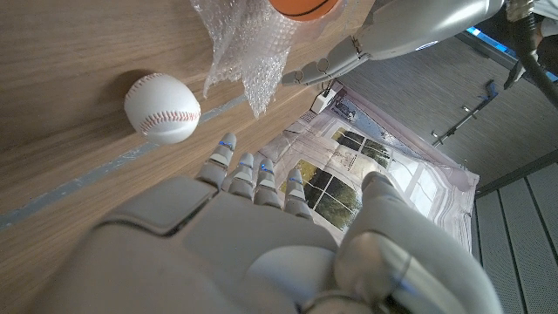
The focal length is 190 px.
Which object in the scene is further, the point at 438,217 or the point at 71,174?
the point at 438,217

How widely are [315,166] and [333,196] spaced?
4.73 inches

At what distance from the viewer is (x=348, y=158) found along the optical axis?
72.7 centimetres

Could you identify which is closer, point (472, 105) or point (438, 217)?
point (438, 217)

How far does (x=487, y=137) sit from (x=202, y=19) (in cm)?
213.5

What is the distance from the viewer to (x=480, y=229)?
1505 millimetres

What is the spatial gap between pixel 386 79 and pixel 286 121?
1.479 m

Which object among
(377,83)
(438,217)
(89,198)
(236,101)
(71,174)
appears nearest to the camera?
(71,174)

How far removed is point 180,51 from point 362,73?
1971 millimetres

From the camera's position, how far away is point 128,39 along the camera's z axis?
18.6cm

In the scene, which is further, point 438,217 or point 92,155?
point 438,217

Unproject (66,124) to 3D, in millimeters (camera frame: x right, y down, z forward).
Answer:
(-208, -35, 187)

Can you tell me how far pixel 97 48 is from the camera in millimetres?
171

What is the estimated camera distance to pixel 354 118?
1023 mm

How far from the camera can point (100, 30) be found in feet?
0.545

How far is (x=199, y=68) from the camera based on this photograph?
273 mm

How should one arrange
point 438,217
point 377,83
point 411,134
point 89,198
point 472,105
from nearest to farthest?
point 89,198 < point 438,217 < point 411,134 < point 472,105 < point 377,83

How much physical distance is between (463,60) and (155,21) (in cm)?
191.1

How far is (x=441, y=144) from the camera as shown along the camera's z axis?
5.790ft

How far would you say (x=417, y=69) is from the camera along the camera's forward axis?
1.566m

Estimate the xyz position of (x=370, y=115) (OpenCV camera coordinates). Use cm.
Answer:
(47.5, -24.2, 105.0)

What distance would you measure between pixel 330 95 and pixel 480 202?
168.7 cm

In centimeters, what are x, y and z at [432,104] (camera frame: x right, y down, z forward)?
(126.8, -46.8, 164.4)
